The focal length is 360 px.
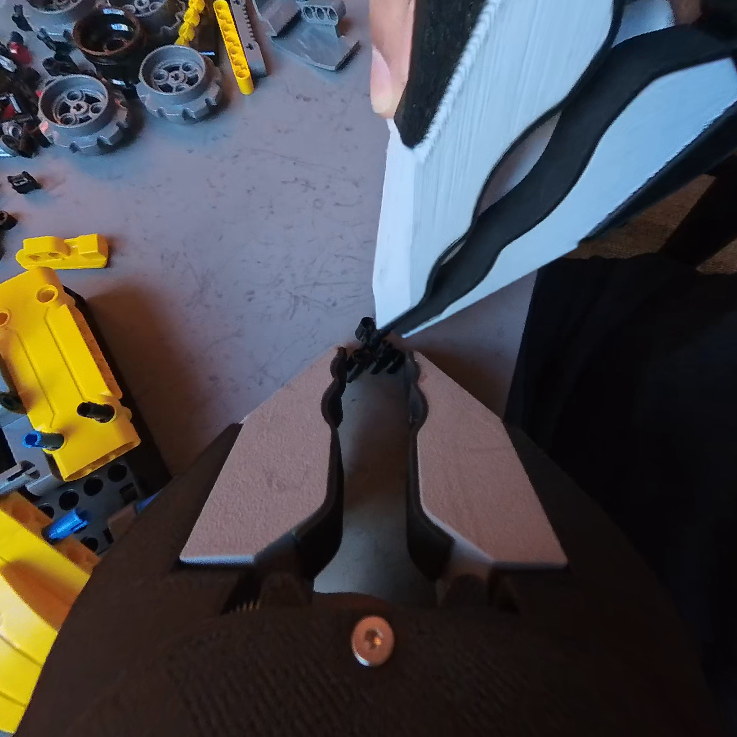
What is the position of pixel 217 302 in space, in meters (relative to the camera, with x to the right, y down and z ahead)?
(-0.066, -0.028, 0.163)

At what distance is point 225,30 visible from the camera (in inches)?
7.88

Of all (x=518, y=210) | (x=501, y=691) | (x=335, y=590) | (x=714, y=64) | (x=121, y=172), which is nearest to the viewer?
(x=501, y=691)

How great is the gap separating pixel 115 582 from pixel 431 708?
0.05m

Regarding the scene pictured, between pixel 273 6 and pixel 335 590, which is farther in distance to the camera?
pixel 273 6

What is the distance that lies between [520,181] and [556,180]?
0.01m

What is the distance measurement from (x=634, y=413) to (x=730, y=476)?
45mm

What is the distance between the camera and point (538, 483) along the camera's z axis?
7.6 cm

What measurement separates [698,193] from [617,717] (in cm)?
132.4

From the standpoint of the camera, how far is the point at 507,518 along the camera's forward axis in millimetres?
68

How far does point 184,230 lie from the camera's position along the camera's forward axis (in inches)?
6.81

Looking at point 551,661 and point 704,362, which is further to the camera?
point 704,362

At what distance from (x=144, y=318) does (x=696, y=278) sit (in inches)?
12.30

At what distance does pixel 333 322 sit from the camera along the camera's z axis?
0.16 metres

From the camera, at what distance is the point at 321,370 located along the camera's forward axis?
0.12 m

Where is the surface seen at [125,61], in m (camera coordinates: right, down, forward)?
(-0.113, -0.142, 0.180)

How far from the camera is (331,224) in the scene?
0.573 feet

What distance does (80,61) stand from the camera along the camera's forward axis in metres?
0.20

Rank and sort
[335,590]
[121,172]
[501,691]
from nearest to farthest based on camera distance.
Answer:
[501,691], [335,590], [121,172]

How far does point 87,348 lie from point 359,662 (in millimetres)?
128

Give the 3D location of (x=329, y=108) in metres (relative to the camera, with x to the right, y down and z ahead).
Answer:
(-0.020, -0.132, 0.194)

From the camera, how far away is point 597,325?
0.23 m

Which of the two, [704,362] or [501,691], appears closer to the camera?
[501,691]
